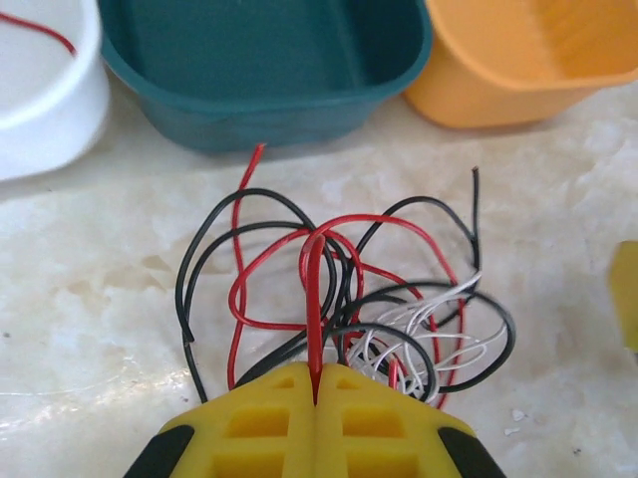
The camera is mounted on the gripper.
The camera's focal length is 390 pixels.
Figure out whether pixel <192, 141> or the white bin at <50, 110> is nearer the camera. the white bin at <50, 110>
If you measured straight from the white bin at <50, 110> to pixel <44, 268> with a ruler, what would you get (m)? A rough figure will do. 0.08 metres
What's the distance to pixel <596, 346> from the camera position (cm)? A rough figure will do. 25 centimetres
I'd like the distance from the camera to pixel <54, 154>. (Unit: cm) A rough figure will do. 18 centimetres
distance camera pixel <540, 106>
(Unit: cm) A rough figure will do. 25 centimetres
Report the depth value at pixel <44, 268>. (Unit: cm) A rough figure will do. 19 centimetres
